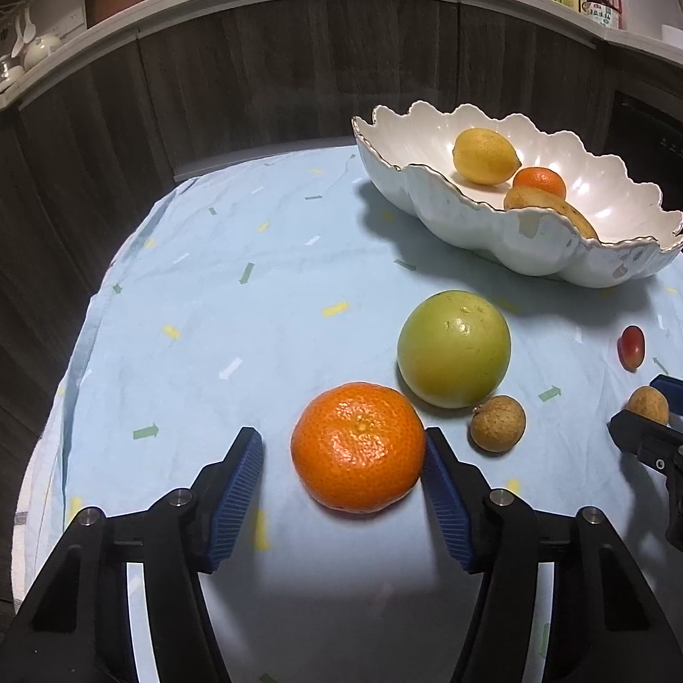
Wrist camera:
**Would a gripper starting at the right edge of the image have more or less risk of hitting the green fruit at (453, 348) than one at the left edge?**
more

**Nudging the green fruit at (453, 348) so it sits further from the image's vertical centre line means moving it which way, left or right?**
right

